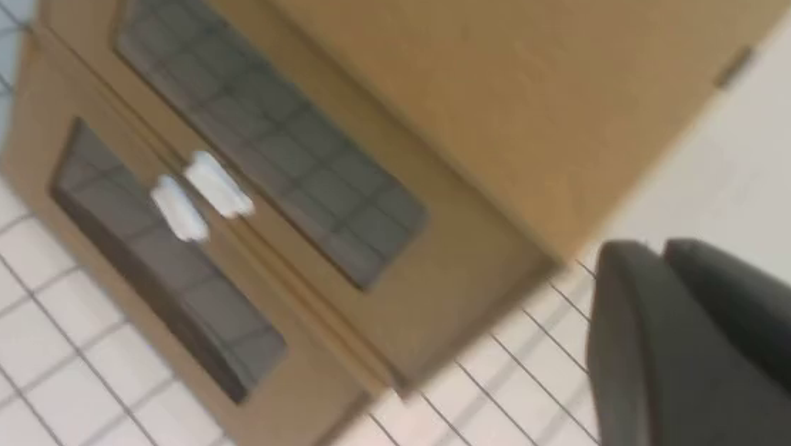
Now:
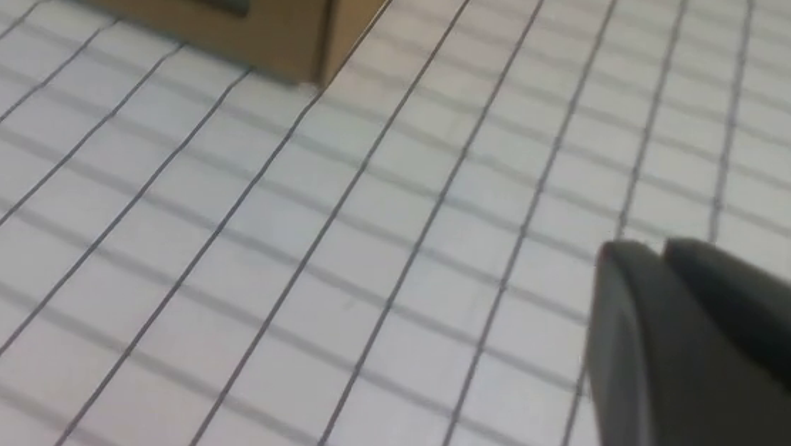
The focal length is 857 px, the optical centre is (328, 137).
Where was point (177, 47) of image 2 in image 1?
[169, 378]
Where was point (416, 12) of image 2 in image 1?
[422, 399]
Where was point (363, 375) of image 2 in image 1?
out of view
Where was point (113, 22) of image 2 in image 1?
[121, 322]
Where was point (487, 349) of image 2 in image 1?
out of view
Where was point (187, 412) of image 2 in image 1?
out of view
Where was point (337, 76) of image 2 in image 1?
out of view
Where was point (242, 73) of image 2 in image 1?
[218, 438]
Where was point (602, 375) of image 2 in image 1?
on the gripper
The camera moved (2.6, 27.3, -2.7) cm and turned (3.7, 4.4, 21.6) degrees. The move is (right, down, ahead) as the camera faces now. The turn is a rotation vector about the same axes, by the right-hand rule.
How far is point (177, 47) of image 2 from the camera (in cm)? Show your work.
In image 1: (169, 378)
Lens distortion: small
With the camera's turn undone = (169, 378) rotated by (-3.7, -4.4, -21.6) degrees = (212, 497)
Disparity in y = 497 − 47 = 450 px
Pixels from centre = 497 − 137 = 360 px
Depth = (focal length × move down − pixels from centre × move ahead) ÷ disparity = (857 × 27.3 − 360 × (-2.7)) ÷ 450 = (23396.1 − (-972)) ÷ 450 = 24368.1 ÷ 450 = 54.2 cm
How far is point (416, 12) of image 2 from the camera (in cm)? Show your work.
In image 1: (422, 399)
Lens distortion: small
With the camera's turn undone = (422, 399) rotated by (-3.7, -4.4, -21.6) degrees = (460, 415)
Disparity in y = 415 − 12 = 403 px
Pixels from centre = 415 − 137 = 278 px
Depth = (focal length × move down − pixels from centre × move ahead) ÷ disparity = (857 × 27.3 − 278 × (-2.7)) ÷ 403 = (23396.1 − (-750.6)) ÷ 403 = 24146.7 ÷ 403 = 59.9 cm
